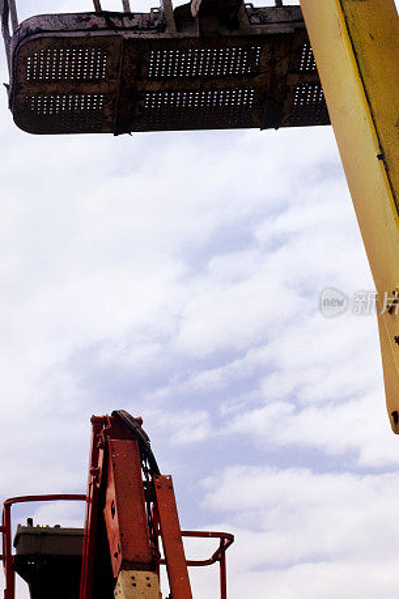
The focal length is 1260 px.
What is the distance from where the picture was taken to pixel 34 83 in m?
8.08

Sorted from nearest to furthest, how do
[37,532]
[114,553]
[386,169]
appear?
[386,169] < [114,553] < [37,532]

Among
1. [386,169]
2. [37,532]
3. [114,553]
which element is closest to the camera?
[386,169]

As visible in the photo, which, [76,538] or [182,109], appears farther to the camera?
[76,538]

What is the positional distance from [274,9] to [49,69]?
1.50m

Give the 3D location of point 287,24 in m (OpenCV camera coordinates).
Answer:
(0.56, -1.77, 8.12)

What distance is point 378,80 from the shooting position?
423cm

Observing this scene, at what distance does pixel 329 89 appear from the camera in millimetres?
4471

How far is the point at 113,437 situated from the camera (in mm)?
8638

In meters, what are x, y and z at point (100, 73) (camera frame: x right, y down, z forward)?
(-0.63, -1.44, 8.03)

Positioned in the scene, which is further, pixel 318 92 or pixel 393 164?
pixel 318 92

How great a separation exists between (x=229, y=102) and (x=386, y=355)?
14.9 ft

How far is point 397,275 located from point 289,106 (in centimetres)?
475

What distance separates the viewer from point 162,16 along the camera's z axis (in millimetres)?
7974

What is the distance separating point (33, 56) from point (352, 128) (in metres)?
4.00

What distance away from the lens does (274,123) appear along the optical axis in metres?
8.76

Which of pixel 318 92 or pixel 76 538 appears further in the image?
pixel 76 538

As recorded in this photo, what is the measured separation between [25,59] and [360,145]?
13.5 ft

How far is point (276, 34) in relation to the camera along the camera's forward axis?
8.09m

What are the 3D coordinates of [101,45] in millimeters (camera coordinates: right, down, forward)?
(-608, -1577, 7815)

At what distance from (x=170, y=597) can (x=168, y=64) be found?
11.1 feet

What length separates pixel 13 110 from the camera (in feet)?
27.1

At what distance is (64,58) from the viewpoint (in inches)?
312
